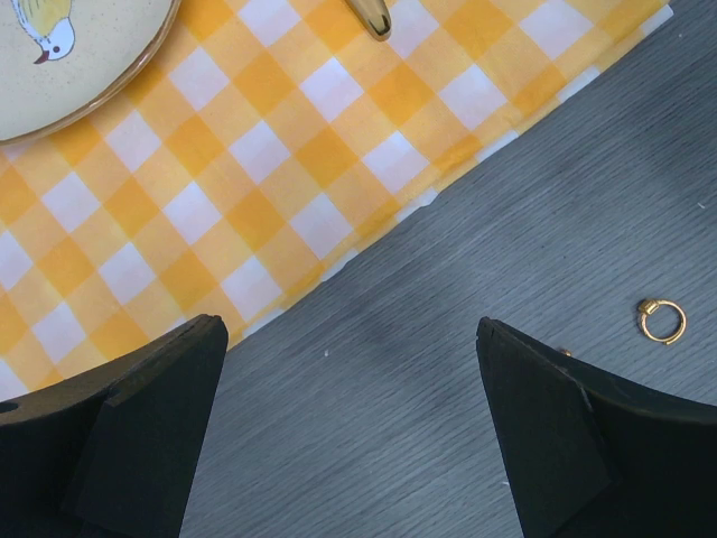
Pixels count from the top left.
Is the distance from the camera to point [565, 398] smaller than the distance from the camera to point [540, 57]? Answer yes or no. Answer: Yes.
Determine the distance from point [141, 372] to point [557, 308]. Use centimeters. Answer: Approx. 19.6 cm.
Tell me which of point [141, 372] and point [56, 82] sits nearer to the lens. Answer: Point [141, 372].
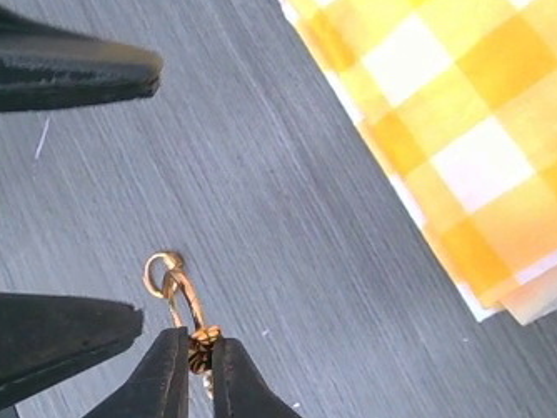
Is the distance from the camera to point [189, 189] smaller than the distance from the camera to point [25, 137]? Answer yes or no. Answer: Yes.
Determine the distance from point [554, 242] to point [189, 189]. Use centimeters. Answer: Approx. 15.9 cm.
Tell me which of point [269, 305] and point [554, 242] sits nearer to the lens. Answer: Point [554, 242].
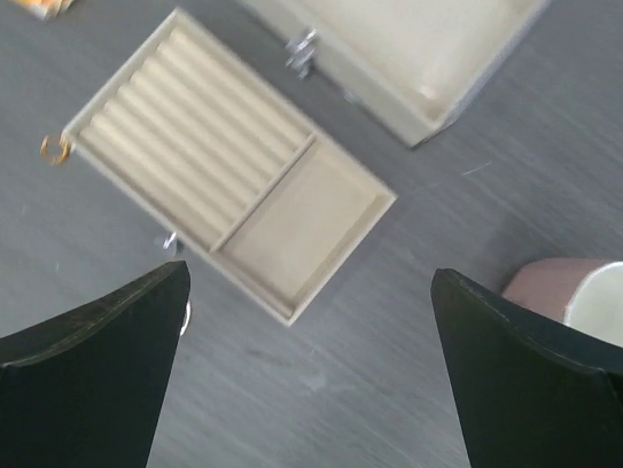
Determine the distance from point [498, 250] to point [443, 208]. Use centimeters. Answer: Approx. 6.1 cm.
